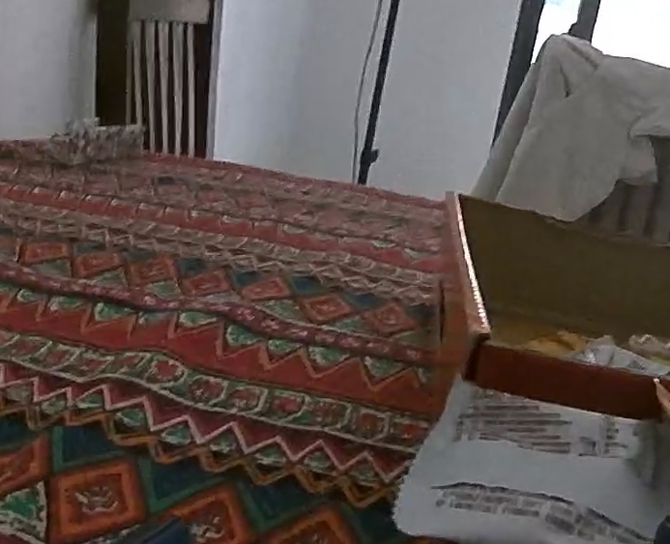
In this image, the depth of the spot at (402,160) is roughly 2.0 m.
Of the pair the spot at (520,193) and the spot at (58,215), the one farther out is the spot at (520,193).
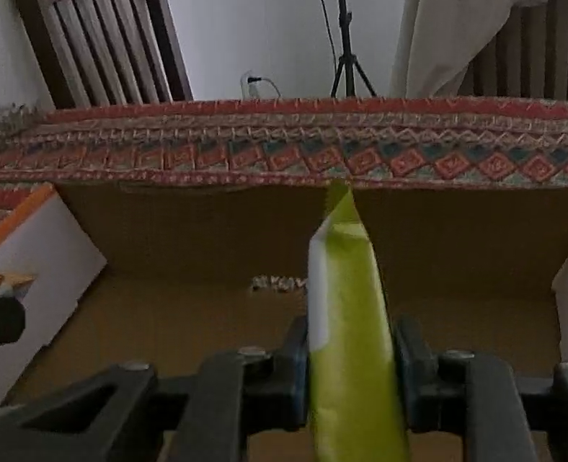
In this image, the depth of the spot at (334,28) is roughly 1.7 m.
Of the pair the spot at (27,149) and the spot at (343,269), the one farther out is the spot at (27,149).
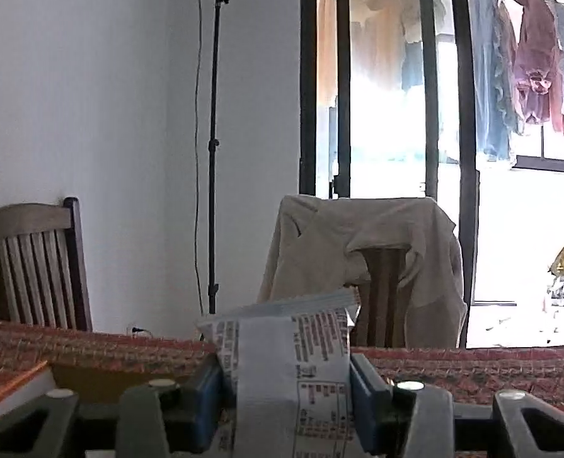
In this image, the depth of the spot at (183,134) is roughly 2.0 m.
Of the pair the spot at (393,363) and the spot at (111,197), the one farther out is the spot at (111,197).
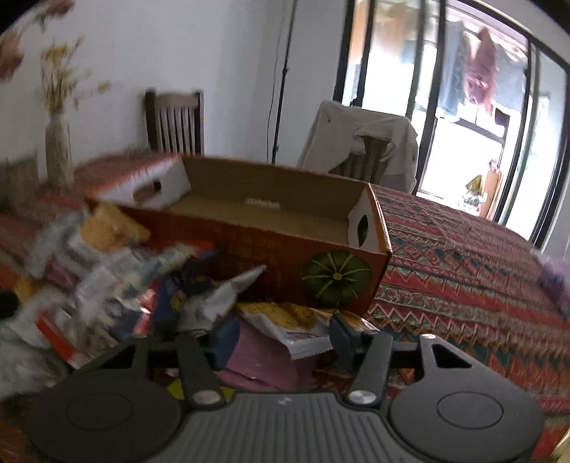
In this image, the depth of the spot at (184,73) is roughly 0.9 m.
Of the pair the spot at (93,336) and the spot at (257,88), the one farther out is the spot at (257,88).
